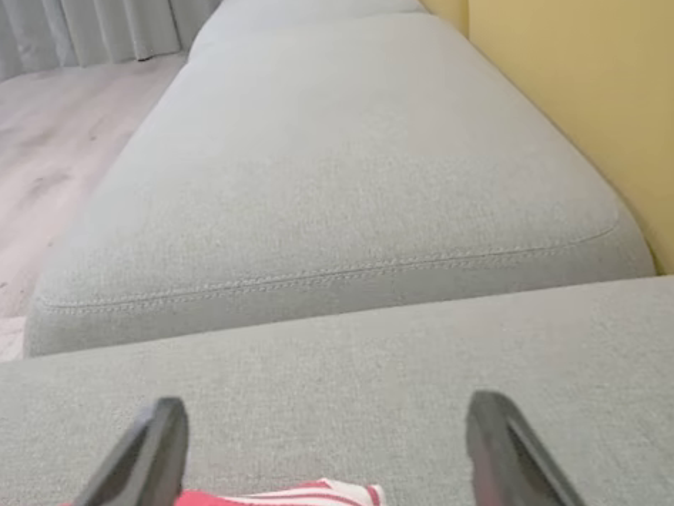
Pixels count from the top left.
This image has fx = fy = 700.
1. distance from camera to pixel (435,365)?
Approximately 37.0 cm.
2. Pixel (265,161) is how far from pixel (604,399)?
Approximately 48.1 cm.
3. Ranking pixel (337,60) and pixel (604,399) by distance from the camera, which comes out farther?
Pixel (337,60).
